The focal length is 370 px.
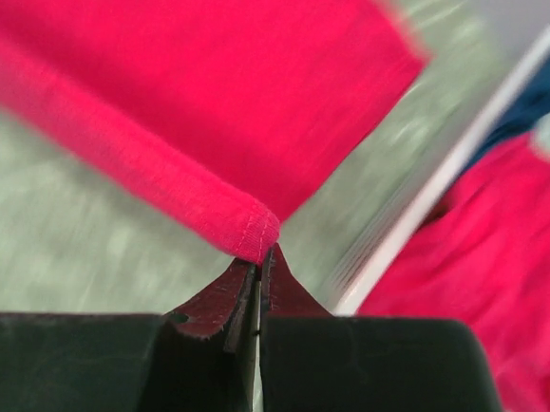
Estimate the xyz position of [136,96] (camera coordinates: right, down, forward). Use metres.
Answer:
(-0.110, -0.087, 0.295)

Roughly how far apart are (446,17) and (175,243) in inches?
14.30

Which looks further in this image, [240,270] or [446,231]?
[446,231]

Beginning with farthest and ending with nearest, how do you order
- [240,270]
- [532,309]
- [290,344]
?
[532,309]
[240,270]
[290,344]

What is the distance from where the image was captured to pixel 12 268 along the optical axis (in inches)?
10.66

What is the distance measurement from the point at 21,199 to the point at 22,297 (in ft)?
0.238

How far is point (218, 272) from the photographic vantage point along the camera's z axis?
323 millimetres

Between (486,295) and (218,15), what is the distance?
30.9cm

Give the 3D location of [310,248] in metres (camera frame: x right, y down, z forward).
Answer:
(0.033, 0.040, 0.351)

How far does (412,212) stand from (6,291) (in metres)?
0.297

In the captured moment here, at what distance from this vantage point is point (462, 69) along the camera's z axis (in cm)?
40.3

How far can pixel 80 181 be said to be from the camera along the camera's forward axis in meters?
0.283

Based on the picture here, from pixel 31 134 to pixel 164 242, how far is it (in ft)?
0.413

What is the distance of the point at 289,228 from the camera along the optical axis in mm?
343

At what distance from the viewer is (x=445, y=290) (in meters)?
0.268

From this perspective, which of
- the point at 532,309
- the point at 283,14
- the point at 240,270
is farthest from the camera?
the point at 283,14

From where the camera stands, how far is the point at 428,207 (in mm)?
257

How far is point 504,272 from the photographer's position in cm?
28.4

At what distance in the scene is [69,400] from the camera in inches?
1.16

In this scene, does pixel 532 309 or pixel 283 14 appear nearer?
pixel 532 309

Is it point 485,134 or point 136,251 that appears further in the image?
point 136,251

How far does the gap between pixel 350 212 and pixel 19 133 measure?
28.2 cm

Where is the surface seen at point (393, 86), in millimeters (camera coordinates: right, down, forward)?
(119, -120, 372)
